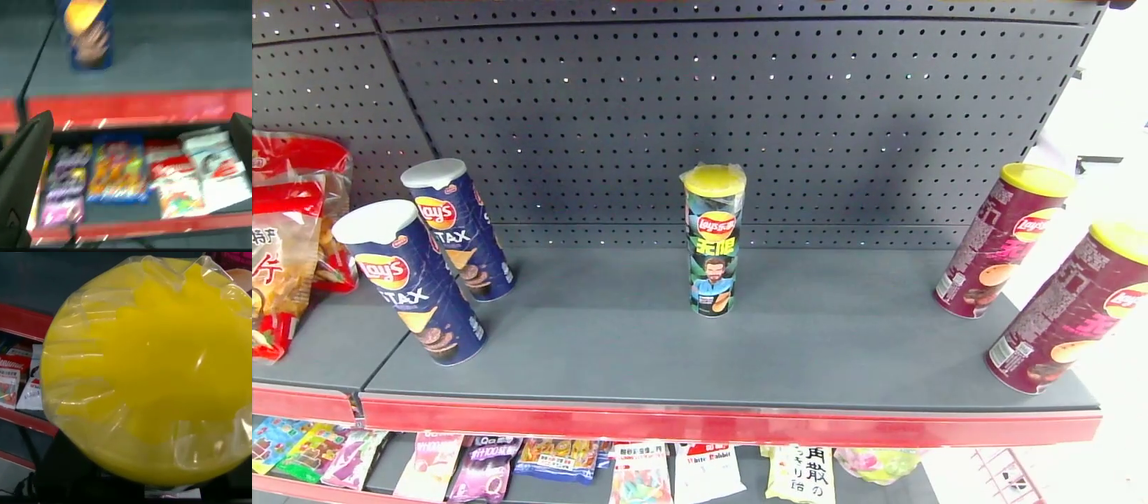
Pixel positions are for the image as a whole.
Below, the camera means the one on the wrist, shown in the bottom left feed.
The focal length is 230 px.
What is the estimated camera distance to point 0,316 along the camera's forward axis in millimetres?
329

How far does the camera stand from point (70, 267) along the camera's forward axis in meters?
0.40

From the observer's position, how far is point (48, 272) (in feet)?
1.24

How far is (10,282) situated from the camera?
0.35 meters

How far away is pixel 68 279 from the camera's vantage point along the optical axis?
371mm

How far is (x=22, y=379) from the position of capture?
0.71 meters

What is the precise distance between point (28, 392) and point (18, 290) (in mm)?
415

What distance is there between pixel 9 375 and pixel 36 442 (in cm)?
44.6

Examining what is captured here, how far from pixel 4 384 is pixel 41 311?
0.48 metres

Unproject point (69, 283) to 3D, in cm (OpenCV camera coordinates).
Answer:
(-9.0, -15.0, 36.2)

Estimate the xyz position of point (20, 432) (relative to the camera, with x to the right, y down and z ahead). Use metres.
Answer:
(-0.489, 0.252, 1.053)

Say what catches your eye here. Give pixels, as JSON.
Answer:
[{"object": "yellow-lid can", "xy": [161, 371]}]

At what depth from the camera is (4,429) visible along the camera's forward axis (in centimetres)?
106.0

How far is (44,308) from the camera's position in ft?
1.04
